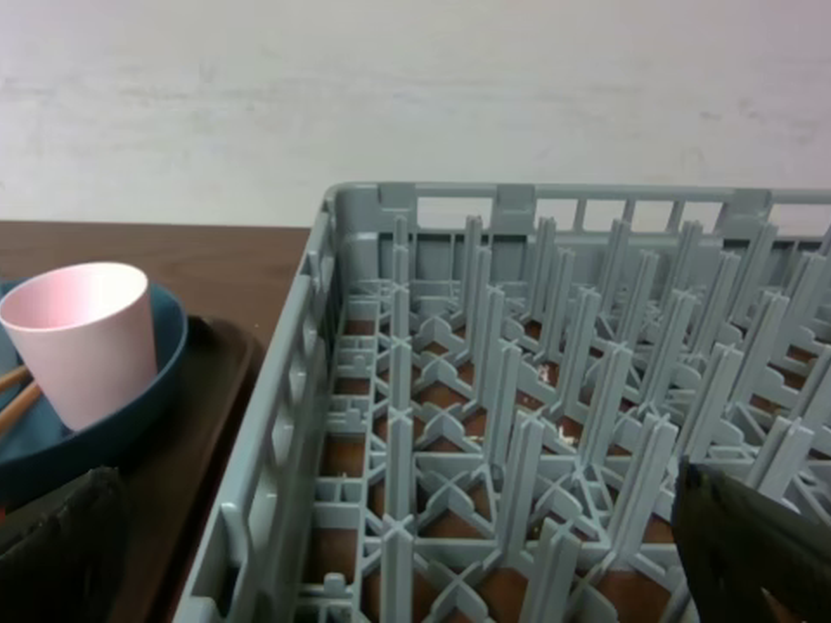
| remaining TCP advance to the pink cup (cm) | 18.2 |
| the pink cup horizontal side vs hand | left |
